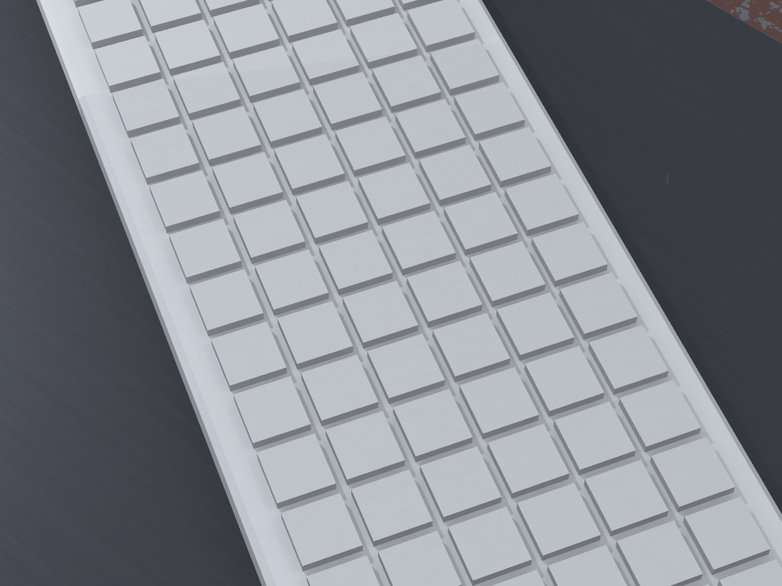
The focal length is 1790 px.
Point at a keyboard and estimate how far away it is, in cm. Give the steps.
Position in the image: (404, 303)
Opposite edges: (182, 380), (607, 216)
Apparent span = √((607 − 182)² + (380 − 216)²) = 456 px
Actual span ≈ 13.0 cm
Depth = focal length × actual span ÷ apparent span = 1790 × 13.0 ÷ 456 = 51.0 cm
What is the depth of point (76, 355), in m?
0.502
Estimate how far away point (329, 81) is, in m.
0.544
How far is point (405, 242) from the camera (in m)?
0.505
